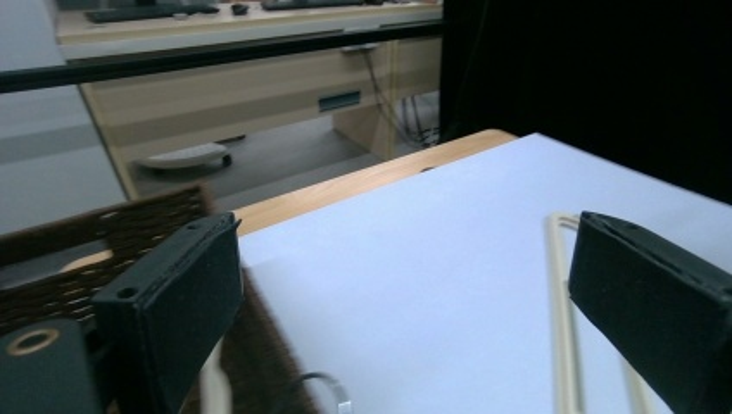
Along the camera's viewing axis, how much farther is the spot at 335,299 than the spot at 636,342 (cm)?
Roughly 31.3 centimeters

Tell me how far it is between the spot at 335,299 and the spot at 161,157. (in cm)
Roughly 166.3 centimeters

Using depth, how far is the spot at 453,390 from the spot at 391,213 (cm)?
Roughly 25.9 centimeters

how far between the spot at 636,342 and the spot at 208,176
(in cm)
Roughly 196.6 centimeters

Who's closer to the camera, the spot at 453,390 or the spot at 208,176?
The spot at 453,390

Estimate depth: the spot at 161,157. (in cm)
Roughly 173.4 centimeters

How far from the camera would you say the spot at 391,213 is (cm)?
Roughly 51.7 centimeters

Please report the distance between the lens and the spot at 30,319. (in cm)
Roughly 32.7 centimeters

